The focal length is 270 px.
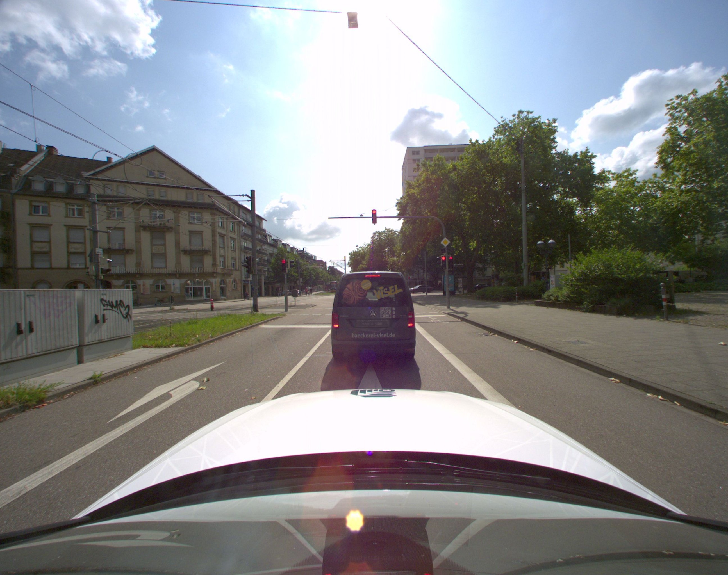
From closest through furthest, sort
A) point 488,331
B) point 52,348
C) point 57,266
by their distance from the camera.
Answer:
point 52,348 → point 488,331 → point 57,266

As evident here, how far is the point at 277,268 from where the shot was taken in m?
75.2

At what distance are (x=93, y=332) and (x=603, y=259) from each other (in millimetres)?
16423

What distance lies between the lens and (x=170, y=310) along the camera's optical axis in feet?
69.6

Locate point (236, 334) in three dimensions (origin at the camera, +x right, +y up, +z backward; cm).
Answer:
(-423, -153, -871)

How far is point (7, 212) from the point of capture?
1403 inches

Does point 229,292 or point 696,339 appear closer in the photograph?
point 696,339

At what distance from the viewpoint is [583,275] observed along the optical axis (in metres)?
11.5

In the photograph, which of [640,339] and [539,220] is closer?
[640,339]

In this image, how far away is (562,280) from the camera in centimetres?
1454

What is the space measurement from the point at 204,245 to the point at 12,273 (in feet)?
73.4

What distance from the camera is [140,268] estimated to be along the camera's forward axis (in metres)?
41.0

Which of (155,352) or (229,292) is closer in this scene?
(155,352)

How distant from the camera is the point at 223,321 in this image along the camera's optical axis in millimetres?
10401

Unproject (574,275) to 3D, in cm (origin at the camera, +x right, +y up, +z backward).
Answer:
(894, 45, -1184)

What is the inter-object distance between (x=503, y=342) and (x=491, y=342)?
267mm

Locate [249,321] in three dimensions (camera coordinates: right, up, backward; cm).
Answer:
(-468, -137, -1070)

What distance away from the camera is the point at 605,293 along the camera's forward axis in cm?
1082

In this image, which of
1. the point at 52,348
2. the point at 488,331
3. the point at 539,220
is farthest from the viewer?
the point at 539,220

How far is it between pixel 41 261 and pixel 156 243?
1310cm

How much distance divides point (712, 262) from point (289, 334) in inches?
1199

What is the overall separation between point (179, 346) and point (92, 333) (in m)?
1.62

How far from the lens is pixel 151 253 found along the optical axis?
1653 inches
